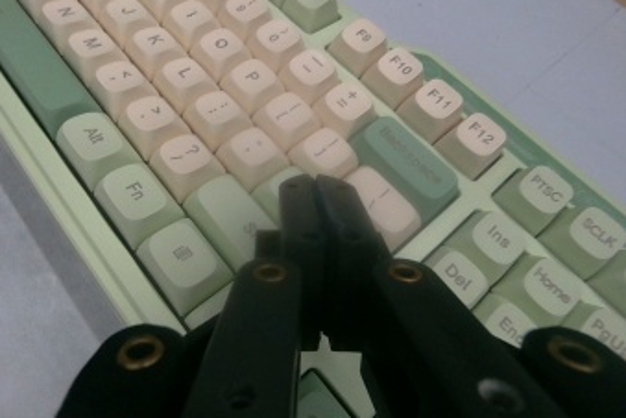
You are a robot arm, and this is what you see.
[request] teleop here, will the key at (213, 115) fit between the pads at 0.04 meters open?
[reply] Yes.
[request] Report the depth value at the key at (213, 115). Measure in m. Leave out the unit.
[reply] 0.130
